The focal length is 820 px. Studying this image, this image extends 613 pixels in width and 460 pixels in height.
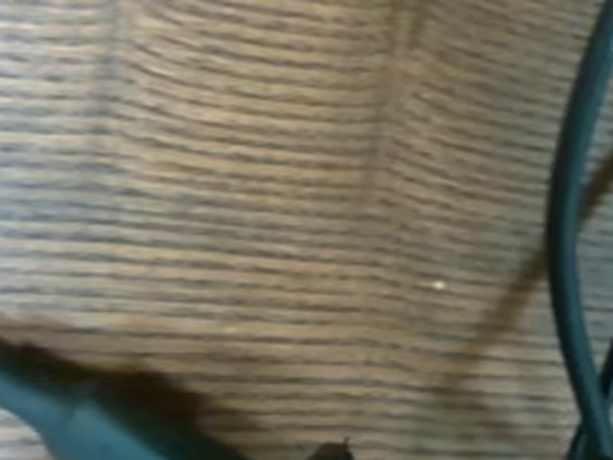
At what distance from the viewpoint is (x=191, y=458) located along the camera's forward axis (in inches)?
4.45

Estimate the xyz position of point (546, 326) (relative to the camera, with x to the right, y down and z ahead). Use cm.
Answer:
(3.9, 1.6, 12.7)

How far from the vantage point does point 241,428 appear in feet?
0.416

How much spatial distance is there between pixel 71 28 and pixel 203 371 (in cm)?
5.0

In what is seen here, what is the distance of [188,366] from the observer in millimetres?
123

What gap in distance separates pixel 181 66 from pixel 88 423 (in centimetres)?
4.8

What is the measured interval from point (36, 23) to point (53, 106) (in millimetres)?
10

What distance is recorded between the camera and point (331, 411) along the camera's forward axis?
12.7 cm

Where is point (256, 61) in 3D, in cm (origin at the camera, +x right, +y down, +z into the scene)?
(-0.6, -2.3, 11.2)

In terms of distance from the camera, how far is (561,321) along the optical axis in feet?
0.410

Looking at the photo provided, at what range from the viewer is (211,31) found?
111 millimetres

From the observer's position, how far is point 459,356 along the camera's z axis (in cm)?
12.7

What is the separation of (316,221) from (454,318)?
27 mm

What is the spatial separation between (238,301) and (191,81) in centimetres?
3.2

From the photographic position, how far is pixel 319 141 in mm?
116

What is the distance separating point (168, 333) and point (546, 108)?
0.064 m

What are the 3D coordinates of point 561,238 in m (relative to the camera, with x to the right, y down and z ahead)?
(0.039, 0.001, 0.121)

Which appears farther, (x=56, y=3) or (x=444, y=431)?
(x=444, y=431)

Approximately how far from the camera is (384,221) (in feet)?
0.393
